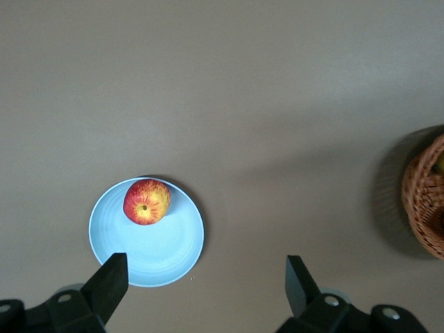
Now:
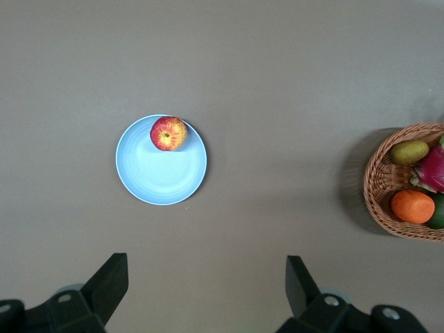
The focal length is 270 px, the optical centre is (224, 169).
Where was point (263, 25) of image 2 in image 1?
[237, 35]
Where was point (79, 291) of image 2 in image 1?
on the gripper
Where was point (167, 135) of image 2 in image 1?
[145, 208]
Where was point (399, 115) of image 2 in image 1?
[432, 110]
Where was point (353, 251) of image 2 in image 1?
[405, 285]
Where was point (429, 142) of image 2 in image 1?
out of view
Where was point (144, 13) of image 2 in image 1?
[83, 55]
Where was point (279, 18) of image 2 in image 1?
[255, 22]
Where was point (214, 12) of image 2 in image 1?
[170, 33]
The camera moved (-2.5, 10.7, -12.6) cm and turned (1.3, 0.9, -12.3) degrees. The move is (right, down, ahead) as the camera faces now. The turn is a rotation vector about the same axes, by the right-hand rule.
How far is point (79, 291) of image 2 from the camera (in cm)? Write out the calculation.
Match in image 1: it moves with the camera, so can't triangulate
Estimated depth ≈ 11.0 cm
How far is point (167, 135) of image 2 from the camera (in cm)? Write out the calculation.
Match in image 1: (145, 208)
Lens distortion: small
Corrected for the turn = (145, 208) rotated by (-1.3, -0.9, 12.3) degrees = (133, 196)
Disparity in y = 196 − 135 = 61 px
Pixels from centre = 196 − 169 = 27 px
Depth = (focal length × move down − pixels from centre × move ahead) ÷ disparity = (270 × 10.7 − 27 × (-12.6)) ÷ 61 = (2889 − (-340.2)) ÷ 61 = 3229.2 ÷ 61 = 52.9 cm
